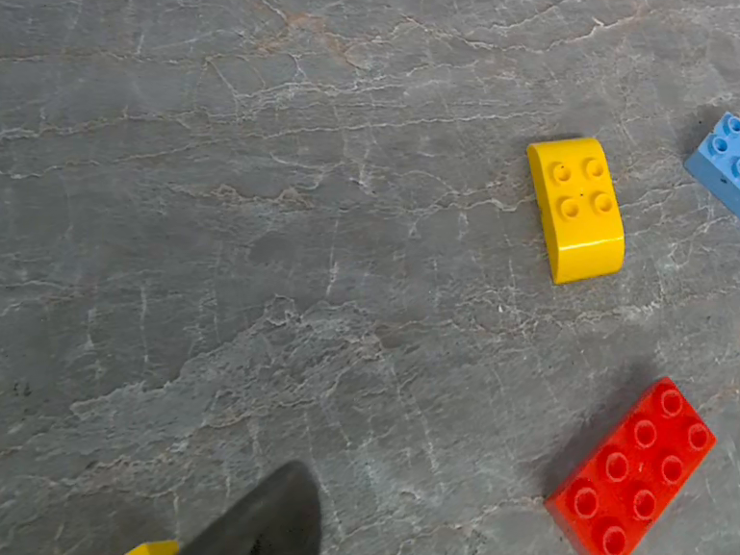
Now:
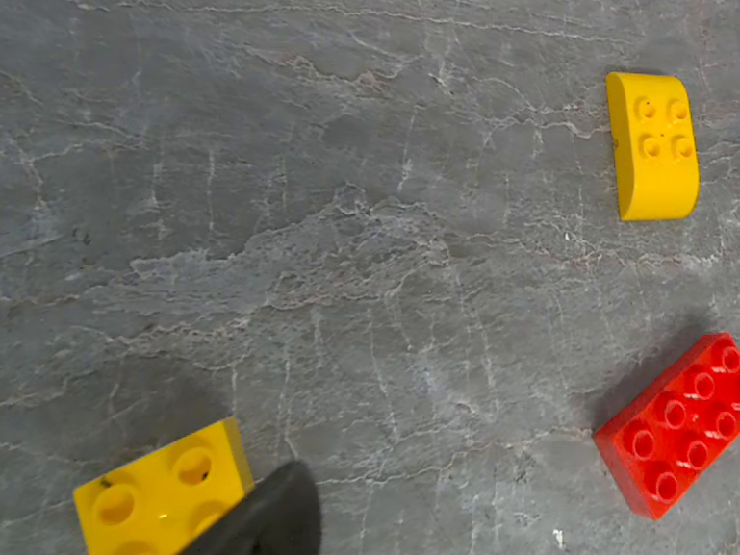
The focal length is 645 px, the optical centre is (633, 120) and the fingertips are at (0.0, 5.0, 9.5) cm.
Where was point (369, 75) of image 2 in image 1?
[291, 190]
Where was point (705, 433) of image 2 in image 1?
[652, 481]
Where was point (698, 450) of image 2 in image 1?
[645, 500]
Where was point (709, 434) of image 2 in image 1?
[657, 482]
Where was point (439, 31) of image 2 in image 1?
[357, 136]
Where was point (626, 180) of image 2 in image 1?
[552, 244]
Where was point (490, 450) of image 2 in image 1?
[438, 534]
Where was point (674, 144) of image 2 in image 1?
[593, 202]
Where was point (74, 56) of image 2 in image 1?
[9, 223]
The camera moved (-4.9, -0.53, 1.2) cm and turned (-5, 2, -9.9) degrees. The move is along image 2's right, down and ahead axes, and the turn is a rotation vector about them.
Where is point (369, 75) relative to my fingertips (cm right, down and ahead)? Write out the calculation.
Same point in image 1: (291, 190)
Lens distortion: small
With the camera's turn undone = (291, 190) rotated by (5, -2, 9.9) degrees = (260, 72)
Disparity in x = 260 − 369 = -109 px
Pixels from centre = 260 − 633 = -373 px
Depth = (focal length × move right − pixels from centre × move ahead) / disparity = (645 × (-4.9) − (-373) × 1.2) / (-109) = (-3160.5 − (-447.6)) / (-109) = -2712.9 / (-109) = 24.9 cm
Right of the camera = (x − centre x) × depth / focal length = (369 − 633) × 24.9 / 645 = -10.2 cm
Down from the camera = (y − centre y) × depth / focal length = (75 − 120) × 24.9 / 645 = -1.7 cm
Offset = (right, down, depth) − fingertips = (-10.2, -1.7, 24.9) − (0.0, 5.0, 9.5) = (-10.2, -6.7, 15.4) cm
Between the fingers? no
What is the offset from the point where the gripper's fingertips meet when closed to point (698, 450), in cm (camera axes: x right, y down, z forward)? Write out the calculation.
Same point in image 1: (645, 500)
Lens distortion: small
With the camera's turn undone = (645, 500) rotated by (5, -2, 9.9) degrees = (565, 423)
Disparity in x = 565 − 698 = -133 px
Pixels from centre = 565 − 633 = -68 px
Depth = (focal length × move right − pixels from centre × move ahead) / disparity = (645 × (-4.9) − (-68) × 1.2) / (-133) = (-3160.5 − (-81.6)) / (-133) = -3078.9 / (-133) = 23.1 cm
Right of the camera ≈ 2.3 cm
Down from the camera ≈ 11.1 cm
Offset = (right, down, depth) − fingertips = (2.3, 11.1, 23.1) − (0.0, 5.0, 9.5) = (2.3, 6.1, 13.6) cm
Between the fingers? no
